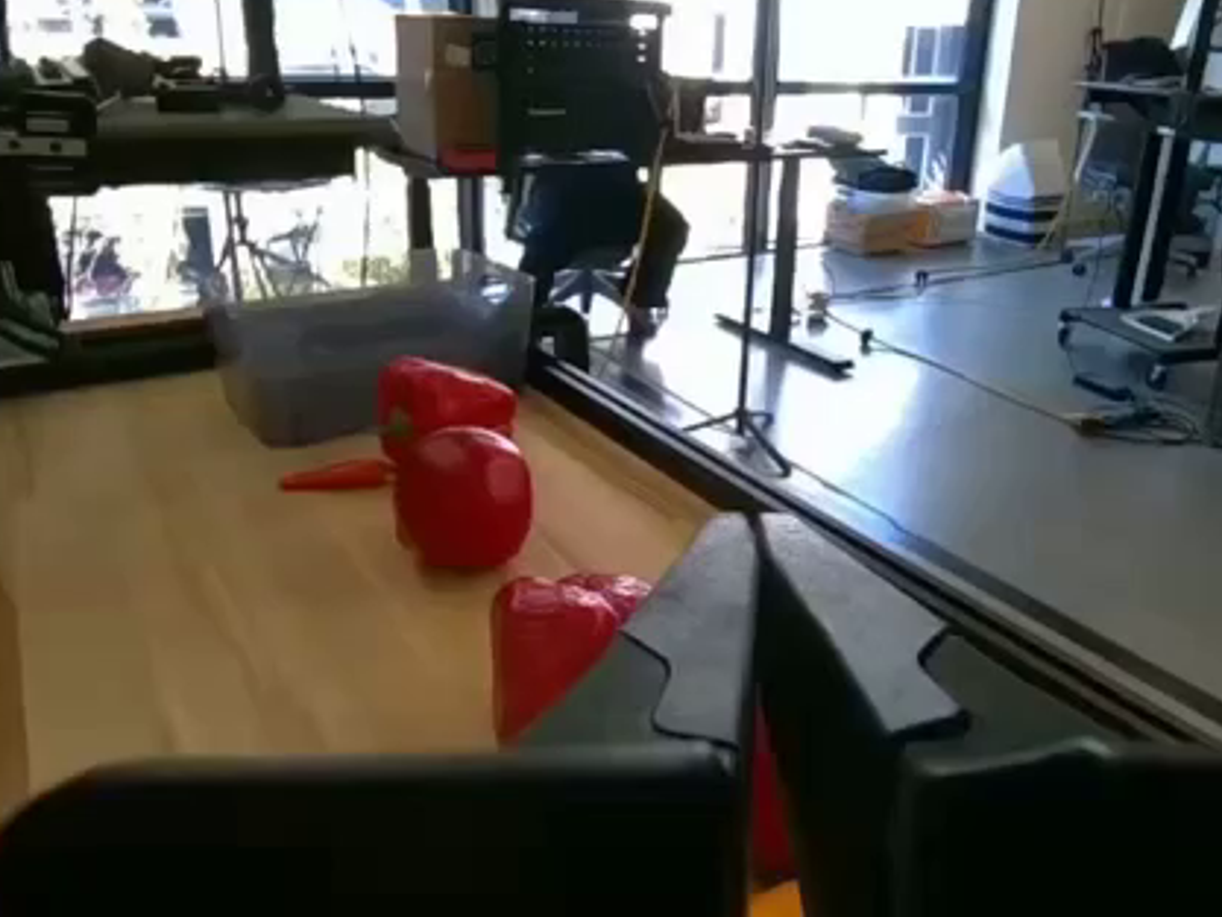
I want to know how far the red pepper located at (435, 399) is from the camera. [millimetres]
516 mm

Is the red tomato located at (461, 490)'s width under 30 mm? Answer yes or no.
No

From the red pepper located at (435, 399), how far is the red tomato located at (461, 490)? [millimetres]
100 mm

